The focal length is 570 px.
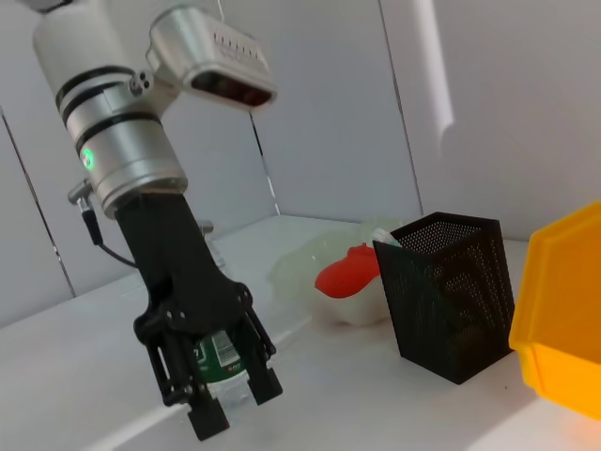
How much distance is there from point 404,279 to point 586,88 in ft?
0.912

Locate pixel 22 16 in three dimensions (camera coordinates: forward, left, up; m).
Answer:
(0.863, 0.429, 0.317)

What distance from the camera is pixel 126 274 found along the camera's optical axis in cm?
101.1

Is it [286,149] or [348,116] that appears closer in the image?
[348,116]

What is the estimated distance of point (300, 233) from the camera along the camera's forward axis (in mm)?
955

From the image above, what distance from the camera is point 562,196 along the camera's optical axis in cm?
61.1

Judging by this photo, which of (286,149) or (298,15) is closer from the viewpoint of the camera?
(298,15)

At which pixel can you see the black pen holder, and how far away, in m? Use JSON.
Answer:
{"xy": [453, 294], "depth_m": 0.421}

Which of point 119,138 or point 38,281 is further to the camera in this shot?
point 38,281

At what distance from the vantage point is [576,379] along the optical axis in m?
0.331

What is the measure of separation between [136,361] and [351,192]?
43.5 centimetres

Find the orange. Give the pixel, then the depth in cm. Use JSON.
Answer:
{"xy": [349, 272], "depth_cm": 56.5}

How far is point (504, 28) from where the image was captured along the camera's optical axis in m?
0.593

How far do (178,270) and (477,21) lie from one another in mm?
441

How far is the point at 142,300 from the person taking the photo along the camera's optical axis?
0.834 meters

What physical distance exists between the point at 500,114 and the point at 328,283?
27.3cm

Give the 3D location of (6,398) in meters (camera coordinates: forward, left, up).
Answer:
(0.628, 0.329, -0.189)

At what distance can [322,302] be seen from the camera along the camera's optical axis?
54.1 cm

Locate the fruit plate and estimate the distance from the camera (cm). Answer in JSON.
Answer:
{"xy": [305, 267], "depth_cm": 66.5}

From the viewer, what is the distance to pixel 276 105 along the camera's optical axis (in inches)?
39.37
